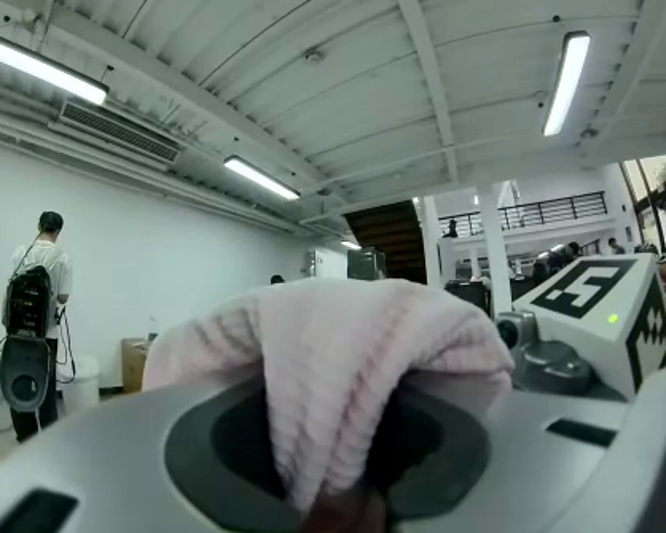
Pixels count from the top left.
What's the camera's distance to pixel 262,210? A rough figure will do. about 405 cm
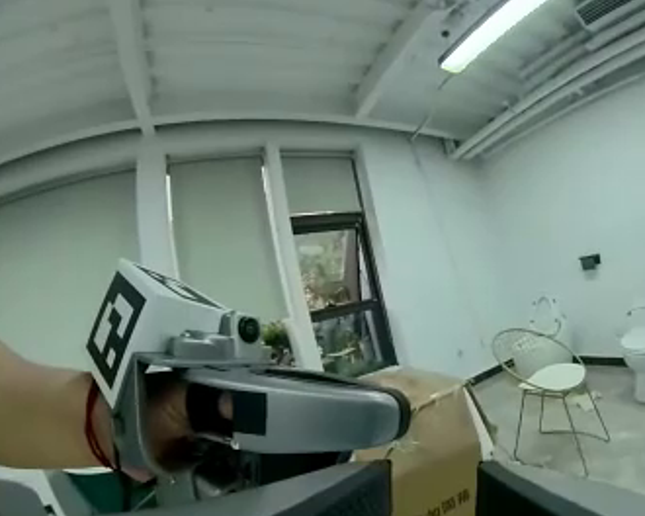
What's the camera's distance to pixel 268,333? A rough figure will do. about 245 cm
